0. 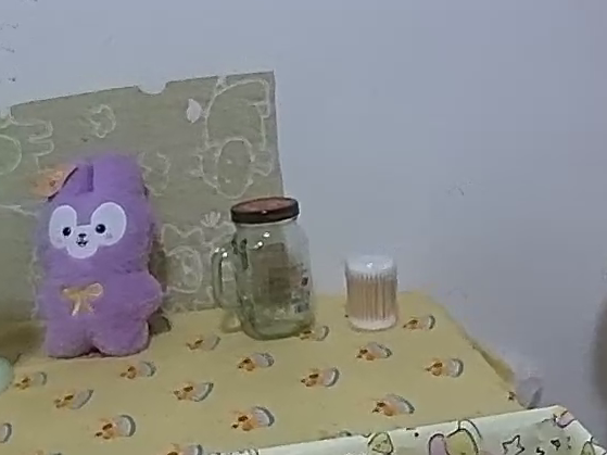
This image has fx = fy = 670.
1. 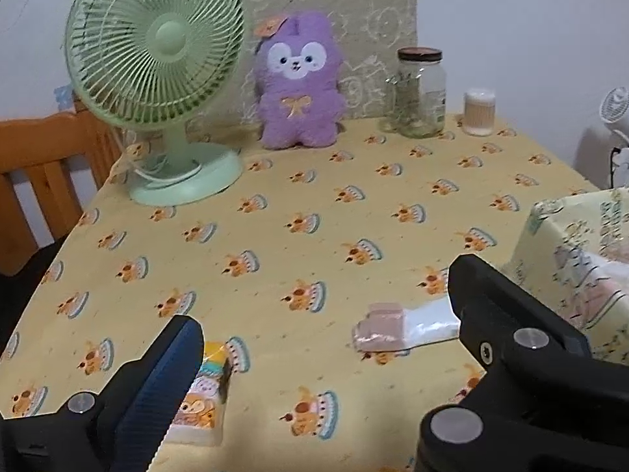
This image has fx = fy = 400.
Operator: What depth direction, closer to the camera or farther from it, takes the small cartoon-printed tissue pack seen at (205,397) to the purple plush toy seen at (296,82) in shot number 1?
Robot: farther
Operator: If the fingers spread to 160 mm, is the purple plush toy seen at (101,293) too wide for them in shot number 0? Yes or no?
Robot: no
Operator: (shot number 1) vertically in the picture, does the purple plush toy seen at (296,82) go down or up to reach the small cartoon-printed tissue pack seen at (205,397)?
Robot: down
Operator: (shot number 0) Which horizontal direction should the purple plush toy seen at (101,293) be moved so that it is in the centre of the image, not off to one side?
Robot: right
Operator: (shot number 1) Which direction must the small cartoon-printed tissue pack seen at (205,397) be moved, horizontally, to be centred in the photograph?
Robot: right
